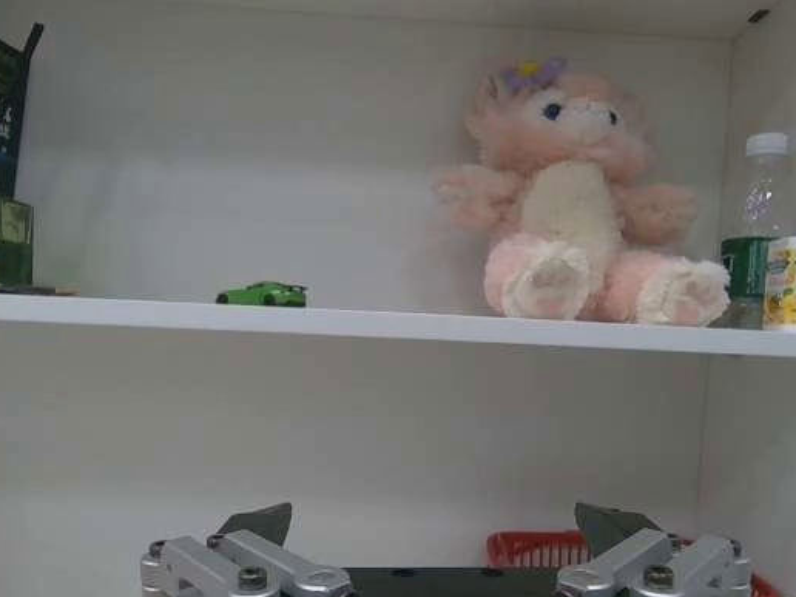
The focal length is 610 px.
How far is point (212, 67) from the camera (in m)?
0.641
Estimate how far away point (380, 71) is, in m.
0.649
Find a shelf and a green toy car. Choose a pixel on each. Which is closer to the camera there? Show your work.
Shelf: pixel (369, 324), depth ≈ 43.1 cm
Green toy car: pixel (261, 293), depth ≈ 50.7 cm
Depths: 43.1 < 50.7
Closer: shelf
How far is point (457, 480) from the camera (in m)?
0.686
